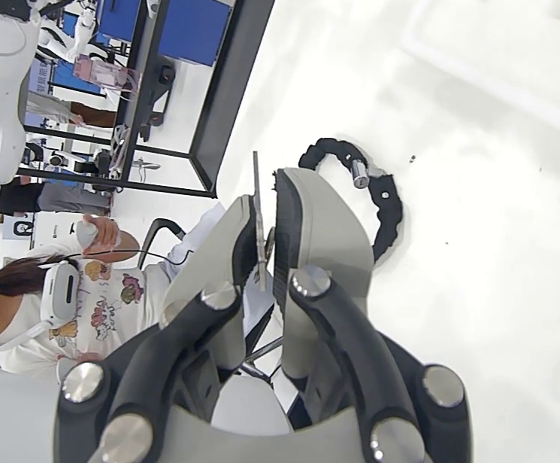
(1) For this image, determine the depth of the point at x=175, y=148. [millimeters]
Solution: 3010 millimeters
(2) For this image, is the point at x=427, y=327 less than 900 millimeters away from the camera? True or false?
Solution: True
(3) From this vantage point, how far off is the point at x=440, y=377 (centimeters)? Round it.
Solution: 8 centimeters
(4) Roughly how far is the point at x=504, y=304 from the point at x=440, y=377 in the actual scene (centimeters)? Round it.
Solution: 32 centimeters
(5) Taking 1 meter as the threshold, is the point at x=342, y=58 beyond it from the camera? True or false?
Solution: False
